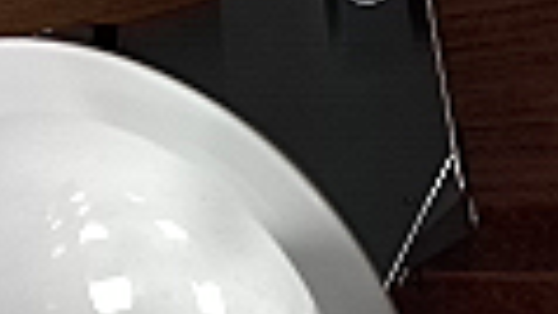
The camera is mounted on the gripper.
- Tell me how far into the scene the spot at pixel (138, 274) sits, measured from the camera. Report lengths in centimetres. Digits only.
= 15.5
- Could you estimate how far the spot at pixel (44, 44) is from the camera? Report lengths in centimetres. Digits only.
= 11.1
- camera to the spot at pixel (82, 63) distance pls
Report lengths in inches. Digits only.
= 4.5
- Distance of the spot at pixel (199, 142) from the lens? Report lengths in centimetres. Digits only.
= 12.0
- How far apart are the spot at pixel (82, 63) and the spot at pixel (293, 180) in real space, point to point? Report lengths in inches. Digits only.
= 2.6
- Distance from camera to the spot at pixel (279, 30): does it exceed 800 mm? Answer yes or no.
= No.
